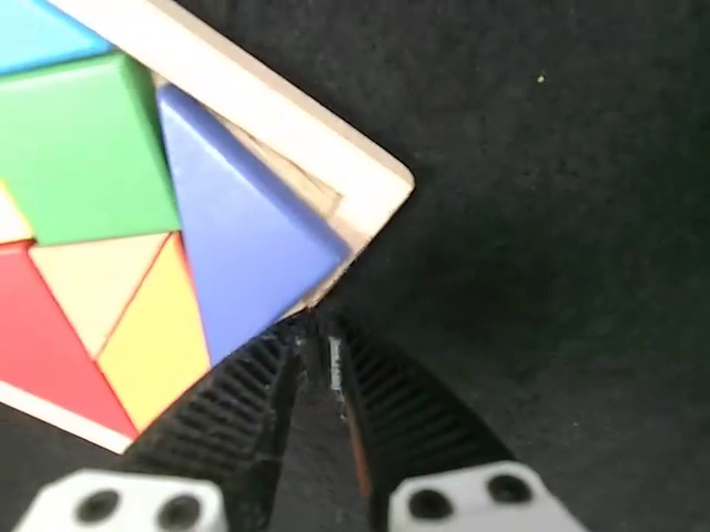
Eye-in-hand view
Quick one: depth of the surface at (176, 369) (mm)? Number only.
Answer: 132
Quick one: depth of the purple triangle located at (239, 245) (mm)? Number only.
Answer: 110
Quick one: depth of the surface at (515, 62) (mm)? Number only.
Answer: 93
